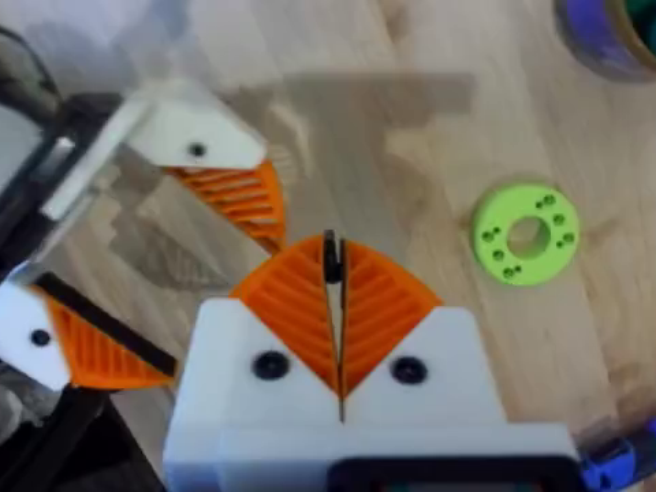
How far away from the viewer does the spot at pixel (242,316) sit in centimeters? A rough figure will do. Answer: ~16 centimeters.
What is the true 3D distance from the thin dark screw at (330,260) to the spot at pixel (474,295) in centimeters? A rough figure will do. Answer: ~31 centimeters.
depth of the thin dark screw at (330,260)
I need it in centimeters. A rough figure will do. Answer: ~18 centimeters.
